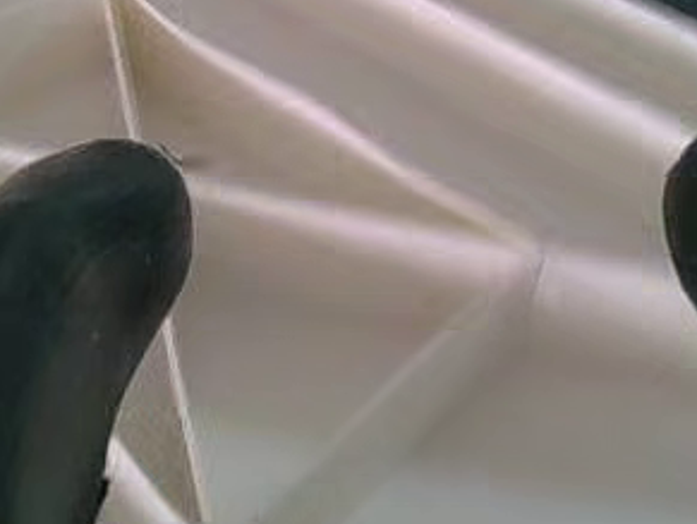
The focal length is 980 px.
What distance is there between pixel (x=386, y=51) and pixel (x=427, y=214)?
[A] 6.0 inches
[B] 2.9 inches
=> B
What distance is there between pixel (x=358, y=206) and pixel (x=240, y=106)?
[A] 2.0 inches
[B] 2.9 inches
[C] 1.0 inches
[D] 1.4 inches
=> A
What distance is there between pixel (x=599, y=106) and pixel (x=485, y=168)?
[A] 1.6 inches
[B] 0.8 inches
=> A
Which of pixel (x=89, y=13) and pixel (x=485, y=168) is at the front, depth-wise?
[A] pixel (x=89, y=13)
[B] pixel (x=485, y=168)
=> B
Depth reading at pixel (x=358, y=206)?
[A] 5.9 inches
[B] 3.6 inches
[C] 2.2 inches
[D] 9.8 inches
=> D
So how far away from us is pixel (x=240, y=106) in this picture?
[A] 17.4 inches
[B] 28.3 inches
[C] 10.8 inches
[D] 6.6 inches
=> C
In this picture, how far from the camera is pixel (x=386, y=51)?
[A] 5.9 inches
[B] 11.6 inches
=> B
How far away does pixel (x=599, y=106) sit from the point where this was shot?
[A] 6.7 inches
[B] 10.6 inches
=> B
